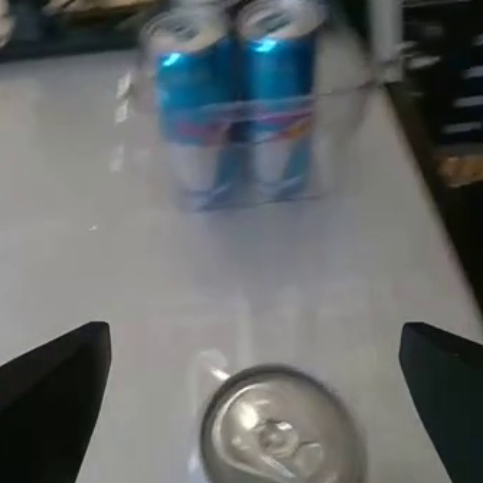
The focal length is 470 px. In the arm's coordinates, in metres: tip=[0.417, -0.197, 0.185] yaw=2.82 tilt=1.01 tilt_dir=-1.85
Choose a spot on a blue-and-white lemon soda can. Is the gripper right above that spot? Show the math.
Blue-and-white lemon soda can: at (185, 35)
Spot straight below the gripper: (263, 459)
Error right in the picture: about -0.033 m
Error up in the picture: about 0.232 m
Picture right, in the arm's axes = (cos(yaw), sin(yaw)) = (cos(2.82), sin(2.82)) = (-0.949, 0.316)
Picture up, in the arm's axes = (-sin(yaw), cos(yaw)) = (-0.316, -0.949)
Move = error right * picture right + error up * picture up = -0.033 * (-0.949, 0.316) + 0.232 * (-0.316, -0.949) = (-0.042, -0.231) m
Target = tip + move = (0.417, -0.197) + (-0.042, -0.231) = (0.375, -0.428) m
Length of the move = sqrt((-0.042)^2 + (-0.231)^2) = 0.235 m
Lined up (within 0.02 m)? 0.235 >= 0.02, so no
